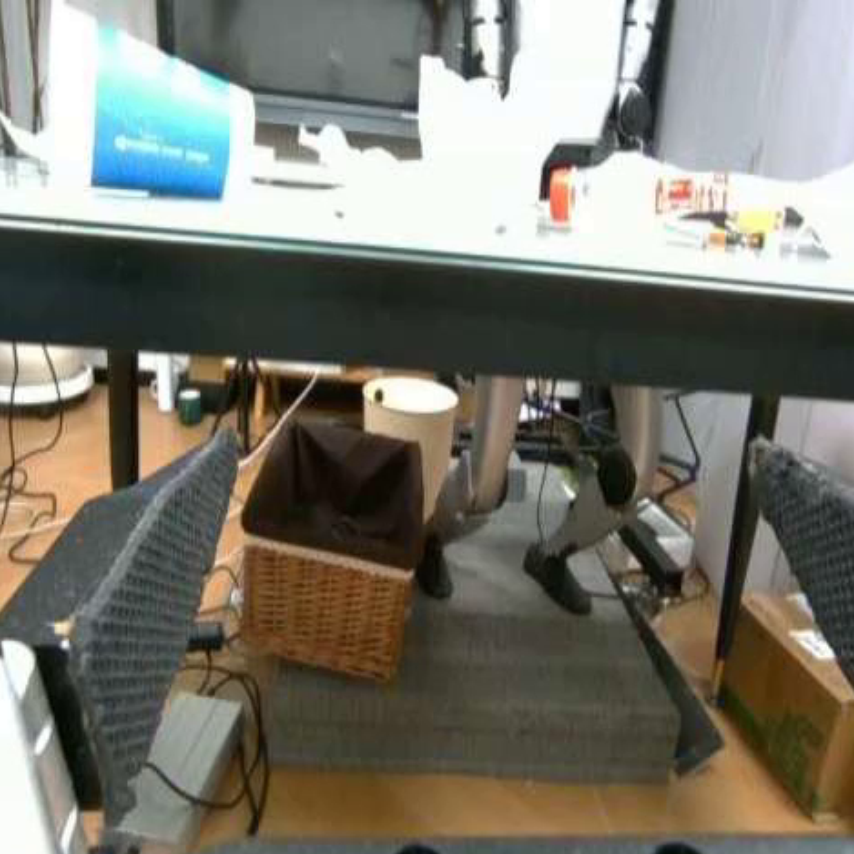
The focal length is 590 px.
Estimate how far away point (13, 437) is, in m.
2.101
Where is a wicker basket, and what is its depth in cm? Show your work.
Location: (317, 609)
Opposite edges: (243, 590), (403, 628)
Size in pixels = sqrt((403 - 243)**2 + (628 - 590)**2) = 164 px
Physical size ~ 29.3 cm
Distance from the camera = focal length * physical size / size in pixels = 590 * 29.3 / 164 = 105.4 cm
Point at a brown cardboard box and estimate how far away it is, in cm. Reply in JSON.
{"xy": [787, 696], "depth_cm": 112.7}
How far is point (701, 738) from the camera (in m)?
1.140
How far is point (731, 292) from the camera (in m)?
0.285
